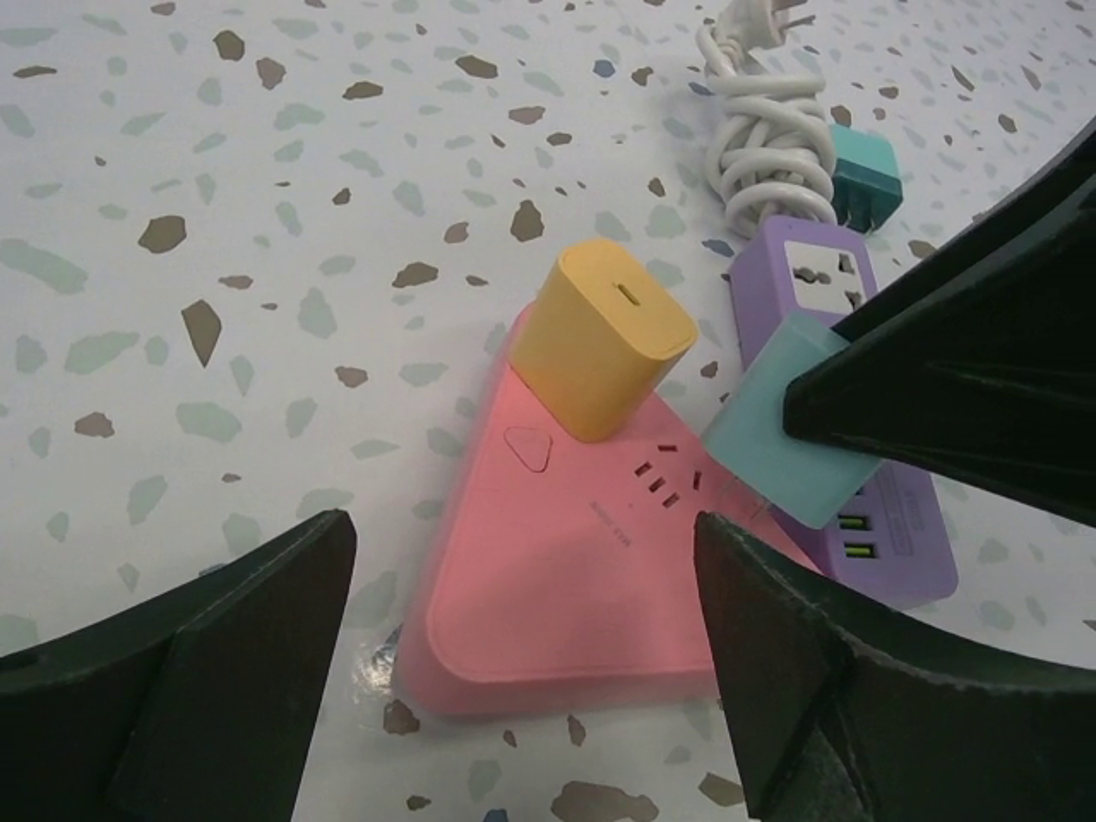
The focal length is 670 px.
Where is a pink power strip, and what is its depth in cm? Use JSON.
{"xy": [557, 603], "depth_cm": 16.9}
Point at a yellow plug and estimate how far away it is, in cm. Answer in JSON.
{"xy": [603, 334], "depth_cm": 17.6}
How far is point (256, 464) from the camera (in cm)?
21.1
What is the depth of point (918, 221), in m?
0.36
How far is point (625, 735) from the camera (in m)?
0.20
